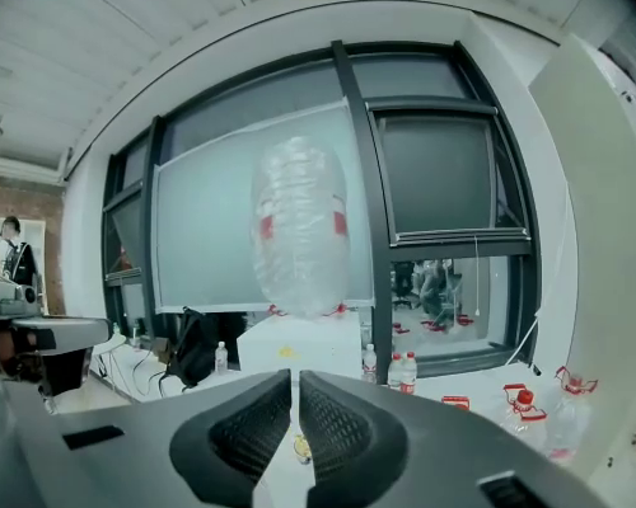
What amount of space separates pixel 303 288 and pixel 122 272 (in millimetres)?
2022

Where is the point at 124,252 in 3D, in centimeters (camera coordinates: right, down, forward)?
(-189.9, -7.1, 135.2)

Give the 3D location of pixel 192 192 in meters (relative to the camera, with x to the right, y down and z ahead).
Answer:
(-0.943, -0.497, 1.268)

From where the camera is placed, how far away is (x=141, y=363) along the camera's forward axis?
0.954 m

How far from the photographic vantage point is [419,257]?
955 mm

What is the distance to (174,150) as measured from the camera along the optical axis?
1.379 metres

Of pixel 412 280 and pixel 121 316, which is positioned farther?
pixel 121 316

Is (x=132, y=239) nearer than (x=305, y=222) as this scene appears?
No

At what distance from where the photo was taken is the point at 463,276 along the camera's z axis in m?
1.134

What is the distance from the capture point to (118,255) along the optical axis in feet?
4.471

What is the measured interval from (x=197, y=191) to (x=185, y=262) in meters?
0.552

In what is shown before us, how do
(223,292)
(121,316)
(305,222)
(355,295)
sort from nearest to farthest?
1. (305,222)
2. (355,295)
3. (223,292)
4. (121,316)

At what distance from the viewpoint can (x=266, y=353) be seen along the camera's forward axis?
416 millimetres

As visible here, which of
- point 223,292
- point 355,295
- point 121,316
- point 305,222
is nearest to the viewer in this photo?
point 305,222

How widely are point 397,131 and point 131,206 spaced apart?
232.6 cm

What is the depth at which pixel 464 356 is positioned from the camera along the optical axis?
95.2cm

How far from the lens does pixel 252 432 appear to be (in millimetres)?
59

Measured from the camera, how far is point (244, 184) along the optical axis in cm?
119.9

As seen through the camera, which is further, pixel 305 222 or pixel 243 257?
pixel 243 257

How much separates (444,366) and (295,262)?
111.1 cm

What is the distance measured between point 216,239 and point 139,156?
1.610 m

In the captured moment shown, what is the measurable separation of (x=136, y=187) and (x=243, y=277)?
57.27 inches

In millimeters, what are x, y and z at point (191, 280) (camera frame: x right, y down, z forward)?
(-926, 178, 1218)
